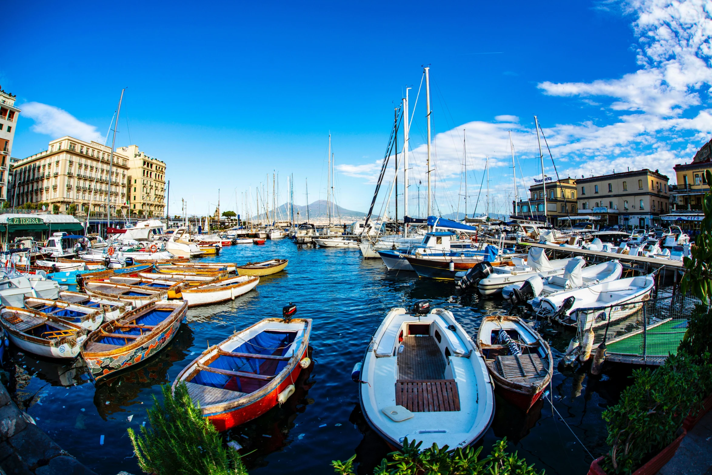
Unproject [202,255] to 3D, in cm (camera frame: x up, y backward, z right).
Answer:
(-272, -4728, -2316)

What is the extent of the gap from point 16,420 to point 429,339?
11.4 metres

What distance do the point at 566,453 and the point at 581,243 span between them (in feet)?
131

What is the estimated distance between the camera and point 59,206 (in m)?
63.2

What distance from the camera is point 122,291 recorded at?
1964 cm

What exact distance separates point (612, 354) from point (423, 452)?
10.1 meters

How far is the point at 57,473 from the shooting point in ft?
18.6

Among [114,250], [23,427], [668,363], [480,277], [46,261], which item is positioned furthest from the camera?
[114,250]

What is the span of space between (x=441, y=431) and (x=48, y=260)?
38675 mm

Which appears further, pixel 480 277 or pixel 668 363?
pixel 480 277

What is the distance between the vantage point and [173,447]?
4.12 meters

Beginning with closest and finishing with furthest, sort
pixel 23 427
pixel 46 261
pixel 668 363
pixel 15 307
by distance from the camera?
1. pixel 668 363
2. pixel 23 427
3. pixel 15 307
4. pixel 46 261

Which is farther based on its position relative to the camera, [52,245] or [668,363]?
[52,245]

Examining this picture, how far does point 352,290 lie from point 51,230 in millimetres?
42218

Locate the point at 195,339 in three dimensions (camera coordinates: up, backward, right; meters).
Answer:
(-4.79, -14.66, -7.49)

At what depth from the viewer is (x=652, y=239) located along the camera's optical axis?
3800 centimetres

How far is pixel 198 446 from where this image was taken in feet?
14.2

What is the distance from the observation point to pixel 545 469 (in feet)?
22.2

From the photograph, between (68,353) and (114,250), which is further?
(114,250)

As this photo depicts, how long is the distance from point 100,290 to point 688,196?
7966 cm

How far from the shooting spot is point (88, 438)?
25.7 feet

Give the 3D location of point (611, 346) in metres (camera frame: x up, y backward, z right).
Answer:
(-3.96, -11.42, 9.31)

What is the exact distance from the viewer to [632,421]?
3.97 metres
